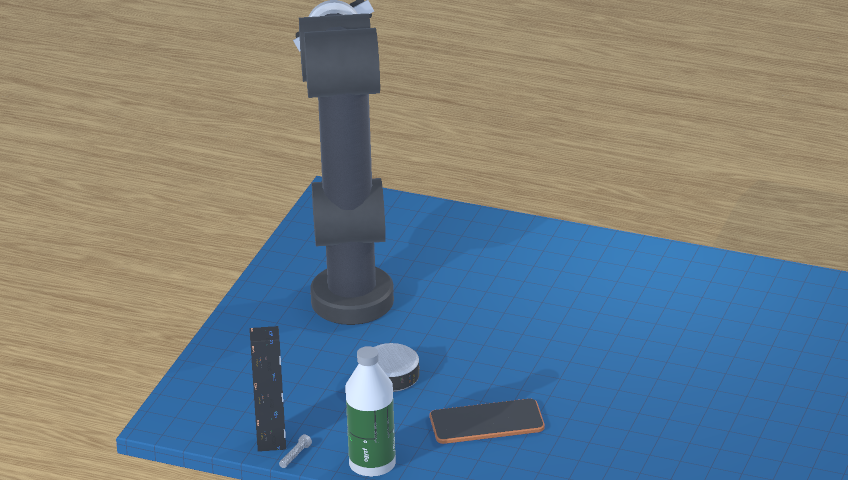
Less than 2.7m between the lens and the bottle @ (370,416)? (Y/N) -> N
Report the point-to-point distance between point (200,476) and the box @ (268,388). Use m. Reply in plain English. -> Roughly 1.42m in a straight line.
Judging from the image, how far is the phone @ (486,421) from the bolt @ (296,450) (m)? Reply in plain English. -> Just about 0.28m.
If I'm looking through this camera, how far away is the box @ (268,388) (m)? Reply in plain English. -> The depth is 4.68m.
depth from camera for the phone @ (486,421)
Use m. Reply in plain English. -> The depth is 4.77m.
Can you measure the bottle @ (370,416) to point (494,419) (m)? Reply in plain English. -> 0.23m
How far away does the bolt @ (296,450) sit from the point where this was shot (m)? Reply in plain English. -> The depth is 4.72m.
